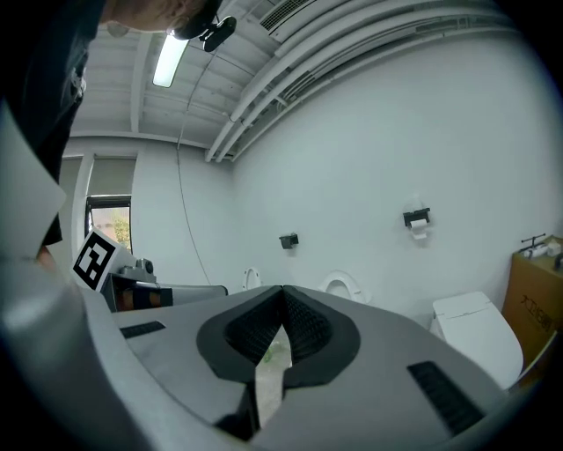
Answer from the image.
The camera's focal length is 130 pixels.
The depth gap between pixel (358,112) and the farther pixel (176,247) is 2.2 ft.
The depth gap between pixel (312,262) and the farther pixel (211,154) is 1.8 ft.
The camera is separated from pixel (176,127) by 4.6 ft.
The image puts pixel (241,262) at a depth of 6.9 ft.
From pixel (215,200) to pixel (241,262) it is 3.6 ft.
